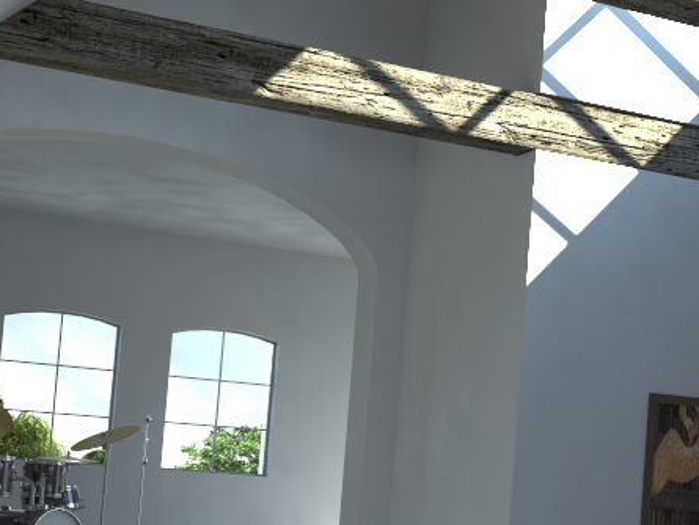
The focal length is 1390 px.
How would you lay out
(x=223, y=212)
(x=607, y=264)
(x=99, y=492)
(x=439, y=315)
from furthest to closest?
1. (x=99, y=492)
2. (x=223, y=212)
3. (x=439, y=315)
4. (x=607, y=264)

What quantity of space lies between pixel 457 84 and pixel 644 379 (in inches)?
61.3

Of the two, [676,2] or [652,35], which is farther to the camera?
[652,35]

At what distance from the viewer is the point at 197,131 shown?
685cm

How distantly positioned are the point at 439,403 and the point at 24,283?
19.1 ft

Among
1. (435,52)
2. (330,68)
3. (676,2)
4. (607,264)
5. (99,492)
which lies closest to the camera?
(676,2)

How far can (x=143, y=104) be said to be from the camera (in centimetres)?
676

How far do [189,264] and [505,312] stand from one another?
20.7ft

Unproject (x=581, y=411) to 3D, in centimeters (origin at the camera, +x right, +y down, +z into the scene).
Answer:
(102, 65, 605)

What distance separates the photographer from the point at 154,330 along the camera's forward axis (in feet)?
39.2

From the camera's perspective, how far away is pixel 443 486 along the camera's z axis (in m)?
6.50

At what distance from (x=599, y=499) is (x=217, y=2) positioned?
3.02 m

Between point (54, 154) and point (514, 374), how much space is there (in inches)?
165

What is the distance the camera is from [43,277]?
1165 cm

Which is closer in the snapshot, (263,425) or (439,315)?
(439,315)

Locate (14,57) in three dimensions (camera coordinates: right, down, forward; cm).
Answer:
(-125, -76, 543)

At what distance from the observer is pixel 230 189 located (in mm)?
9751

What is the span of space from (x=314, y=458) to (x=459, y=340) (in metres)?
6.04

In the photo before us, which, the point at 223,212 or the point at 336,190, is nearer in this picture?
the point at 336,190

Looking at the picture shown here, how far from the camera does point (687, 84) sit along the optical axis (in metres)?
6.41

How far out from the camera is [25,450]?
11555 mm

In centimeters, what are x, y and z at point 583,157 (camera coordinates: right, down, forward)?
(104, -46, 620)

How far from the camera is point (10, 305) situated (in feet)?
37.8
